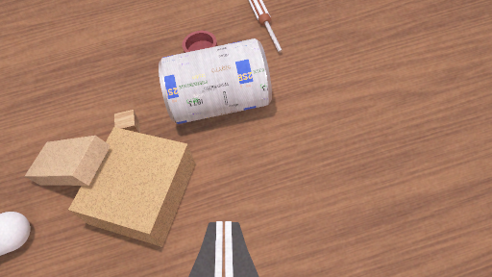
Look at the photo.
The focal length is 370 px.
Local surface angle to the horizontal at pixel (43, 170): 30°
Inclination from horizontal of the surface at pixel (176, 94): 47°
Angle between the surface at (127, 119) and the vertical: 90°
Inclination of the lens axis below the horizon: 60°
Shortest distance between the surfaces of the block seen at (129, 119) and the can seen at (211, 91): 41 millimetres
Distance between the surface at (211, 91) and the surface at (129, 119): 104 millimetres
